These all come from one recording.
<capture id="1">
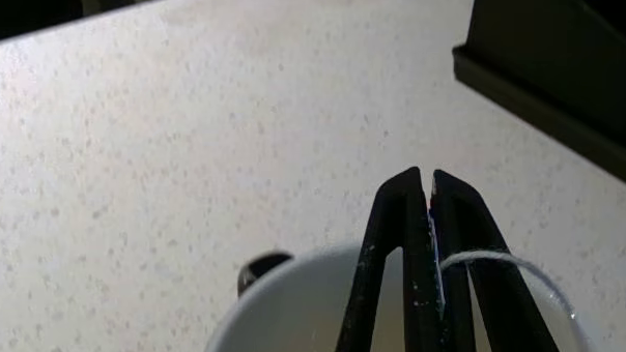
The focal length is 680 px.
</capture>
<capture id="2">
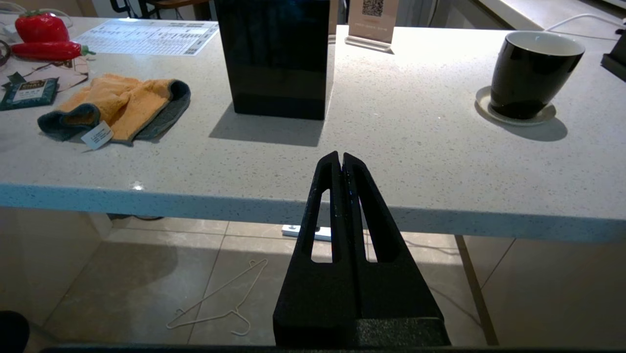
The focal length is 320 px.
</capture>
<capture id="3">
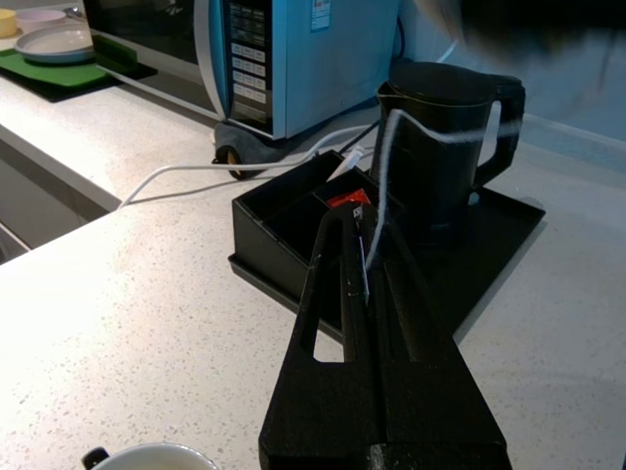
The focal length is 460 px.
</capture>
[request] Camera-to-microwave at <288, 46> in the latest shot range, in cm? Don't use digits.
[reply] sixty-four centimetres
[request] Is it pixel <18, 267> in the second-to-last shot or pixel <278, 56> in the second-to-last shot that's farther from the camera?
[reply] pixel <18, 267> in the second-to-last shot
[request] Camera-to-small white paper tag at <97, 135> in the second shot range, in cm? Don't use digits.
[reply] thirty-five centimetres
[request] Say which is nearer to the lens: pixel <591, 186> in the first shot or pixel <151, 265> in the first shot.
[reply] pixel <151, 265> in the first shot
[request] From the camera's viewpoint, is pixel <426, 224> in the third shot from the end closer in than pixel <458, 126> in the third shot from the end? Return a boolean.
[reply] true
